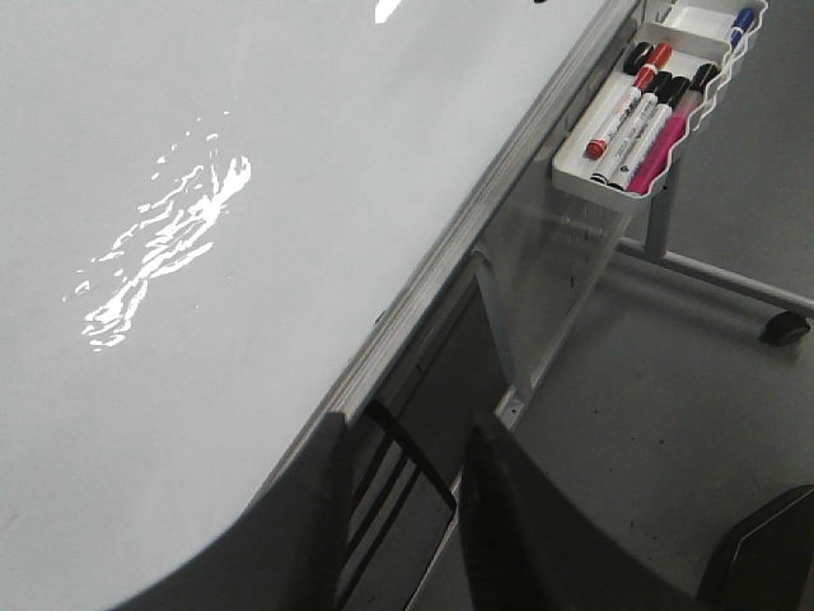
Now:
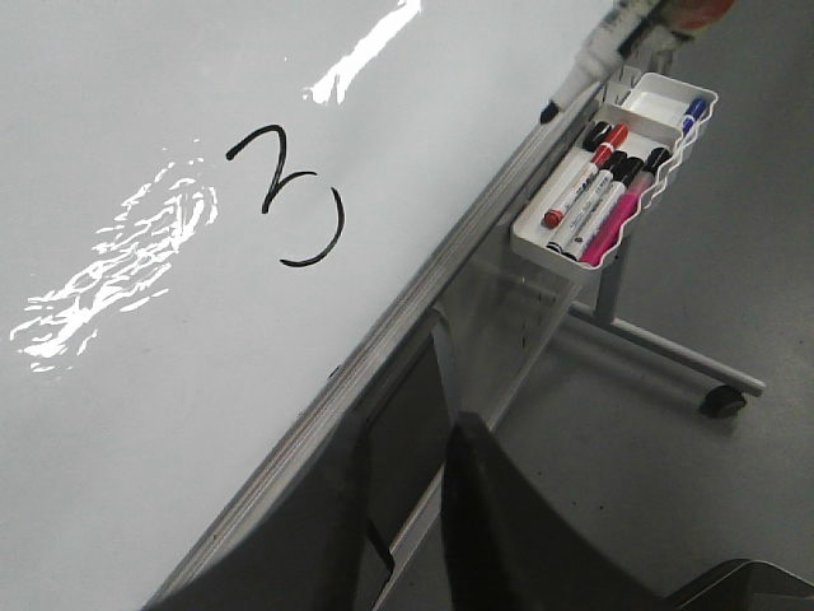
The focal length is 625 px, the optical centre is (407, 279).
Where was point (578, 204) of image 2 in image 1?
[621, 131]
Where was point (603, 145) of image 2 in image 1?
[645, 67]
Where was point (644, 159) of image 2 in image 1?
[690, 78]
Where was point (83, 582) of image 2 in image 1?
[156, 529]
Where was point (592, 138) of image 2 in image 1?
[632, 60]
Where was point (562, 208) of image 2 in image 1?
[605, 137]
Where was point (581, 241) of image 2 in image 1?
[627, 170]
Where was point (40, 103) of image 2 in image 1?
[64, 67]
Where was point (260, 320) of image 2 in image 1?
[301, 270]
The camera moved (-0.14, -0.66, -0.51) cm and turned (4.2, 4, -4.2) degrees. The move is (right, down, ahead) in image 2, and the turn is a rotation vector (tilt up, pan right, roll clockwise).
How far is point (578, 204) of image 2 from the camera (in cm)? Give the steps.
Same point in image 1: (621, 131)
Lens distortion: small
Corrected for the turn = (621, 131) rotated by (-4.2, -4, 4.2) degrees = (579, 195)
Parallax in y = 195 - 204 = -9 px, too small to triangulate
Depth ~ 57.9 cm
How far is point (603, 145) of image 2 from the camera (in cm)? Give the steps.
Same point in image 1: (645, 67)
Lens distortion: small
Corrected for the turn = (645, 67) rotated by (-4.2, -4, 4.2) degrees = (604, 137)
Parallax in y = 137 - 145 = -8 px, too small to triangulate
Depth ~ 62.0 cm
